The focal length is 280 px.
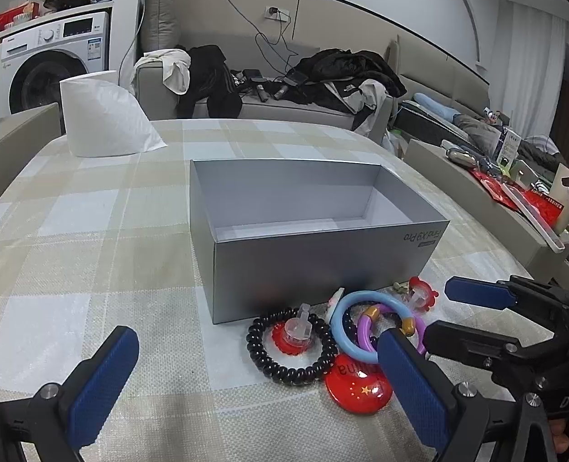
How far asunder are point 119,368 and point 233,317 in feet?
0.290

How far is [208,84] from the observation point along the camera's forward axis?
1.147m

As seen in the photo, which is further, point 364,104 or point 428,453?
point 364,104

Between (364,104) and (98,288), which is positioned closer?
(98,288)

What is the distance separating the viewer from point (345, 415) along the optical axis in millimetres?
125

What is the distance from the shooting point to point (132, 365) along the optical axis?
0.089 meters

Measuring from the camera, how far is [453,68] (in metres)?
2.064

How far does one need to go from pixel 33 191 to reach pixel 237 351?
1.015ft

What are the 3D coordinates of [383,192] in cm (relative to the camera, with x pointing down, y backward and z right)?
(-3.9, -26.5, 9.8)

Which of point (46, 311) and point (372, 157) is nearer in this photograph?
point (46, 311)

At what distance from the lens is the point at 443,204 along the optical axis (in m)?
0.402

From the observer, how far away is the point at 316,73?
4.562ft

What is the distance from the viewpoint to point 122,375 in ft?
0.259

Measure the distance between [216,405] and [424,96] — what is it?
2514 millimetres

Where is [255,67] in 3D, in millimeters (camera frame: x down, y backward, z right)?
(-1058, -1580, -162)

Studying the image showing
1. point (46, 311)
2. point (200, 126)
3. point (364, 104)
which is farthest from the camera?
point (364, 104)

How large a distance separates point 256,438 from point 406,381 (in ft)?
0.256

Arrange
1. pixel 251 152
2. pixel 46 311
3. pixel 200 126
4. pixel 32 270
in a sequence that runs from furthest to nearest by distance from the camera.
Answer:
pixel 200 126
pixel 251 152
pixel 32 270
pixel 46 311

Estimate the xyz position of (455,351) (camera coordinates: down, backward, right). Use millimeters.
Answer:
(57, -111, 87)

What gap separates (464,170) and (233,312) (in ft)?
1.658

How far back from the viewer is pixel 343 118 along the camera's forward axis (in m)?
1.388

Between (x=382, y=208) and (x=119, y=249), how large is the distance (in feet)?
0.793

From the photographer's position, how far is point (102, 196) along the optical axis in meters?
0.247
